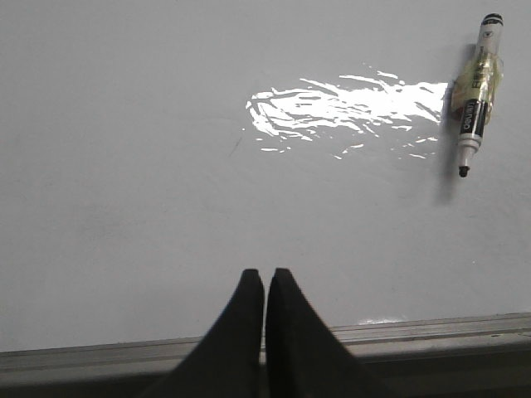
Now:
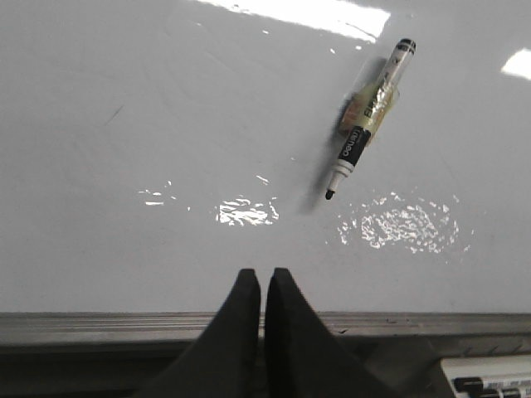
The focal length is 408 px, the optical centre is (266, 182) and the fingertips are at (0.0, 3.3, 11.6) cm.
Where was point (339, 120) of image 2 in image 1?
[448, 106]
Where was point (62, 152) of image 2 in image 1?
[198, 184]
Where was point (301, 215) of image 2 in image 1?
[439, 207]
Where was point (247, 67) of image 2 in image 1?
[341, 83]
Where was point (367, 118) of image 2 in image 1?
[477, 90]
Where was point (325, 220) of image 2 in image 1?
[469, 209]
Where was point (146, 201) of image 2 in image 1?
[277, 216]
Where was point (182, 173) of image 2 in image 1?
[305, 186]
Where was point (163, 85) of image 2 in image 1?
[271, 114]
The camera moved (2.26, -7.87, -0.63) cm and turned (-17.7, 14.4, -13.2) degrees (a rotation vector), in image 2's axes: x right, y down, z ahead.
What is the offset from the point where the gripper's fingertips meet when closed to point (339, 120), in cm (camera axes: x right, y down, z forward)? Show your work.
Same point in image 1: (448, 106)
Lens distortion: small
Corrected for the turn = (448, 106) rotated by (17.7, -14.4, 13.2) degrees = (373, 11)
Shift in y = 11 − 120 = -109 px
Pixels from centre = 11 − 182 = -171 px
Depth = (focal length × move down − pixels from centre × move ahead) ÷ shift = (408 × (-7.87) − (-171) × (-0.63)) ÷ (-109) = (-3210.96 − 107.73) ÷ (-109) = -3318.69 ÷ (-109) = 30.4 cm
Right of the camera = (x − centre x) × depth ÷ focal length = (339 − 266) × 30.4 ÷ 408 = 5.4 cm
Down from the camera = (y − centre y) × depth ÷ focal length = (120 − 182) × 30.4 ÷ 408 = -4.6 cm
From the fingertips = (right, down, depth) − fingertips = (5.4, -4.6, 30.4) − (0.0, 3.3, 11.6) = (5.4, -7.9, 18.8) cm
Would the fingertips close on that exact spot? no
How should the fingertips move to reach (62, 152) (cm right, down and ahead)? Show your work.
Same point in image 1: (198, 184)
Lens distortion: small
Corrected for the turn = (198, 184) rotated by (17.7, -14.4, 13.2) degrees = (96, 18)
Shift in y = 18 − 152 = -134 px
Pixels from centre = 18 − 182 = -164 px
Depth = (focal length × move down − pixels from centre × move ahead) ÷ shift = (408 × (-7.87) − (-164) × (-0.63)) ÷ (-134) = (-3210.96 − 103.32) ÷ (-134) = -3314.28 ÷ (-134) = 24.7 cm
Right of the camera ≈ -12.2 cm
Down from the camera ≈ -1.8 cm
From the fingertips = (right, down, depth) − fingertips = (-12.2, -1.8, 24.7) − (0.0, 3.3, 11.6) = (-12.2, -5.1, 13.1) cm
Would the fingertips close on that exact spot? no
